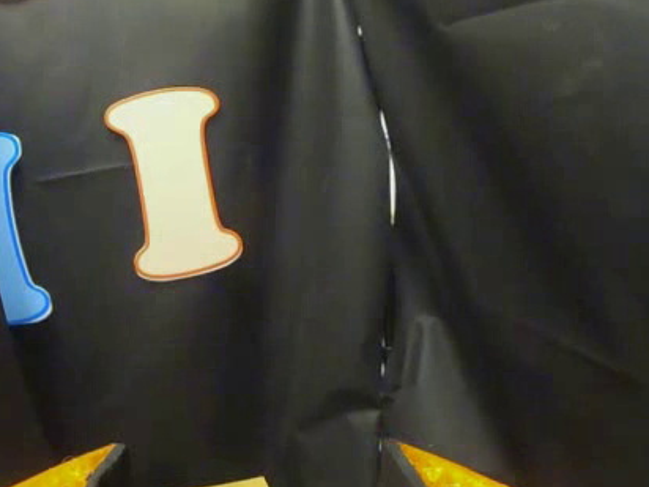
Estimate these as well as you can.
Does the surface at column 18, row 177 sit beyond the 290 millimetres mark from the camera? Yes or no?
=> Yes.
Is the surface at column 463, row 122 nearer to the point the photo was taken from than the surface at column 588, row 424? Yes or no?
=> No.
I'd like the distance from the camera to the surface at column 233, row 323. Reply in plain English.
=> 764 millimetres.
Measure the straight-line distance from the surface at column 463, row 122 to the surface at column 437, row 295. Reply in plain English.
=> I get 280 millimetres.
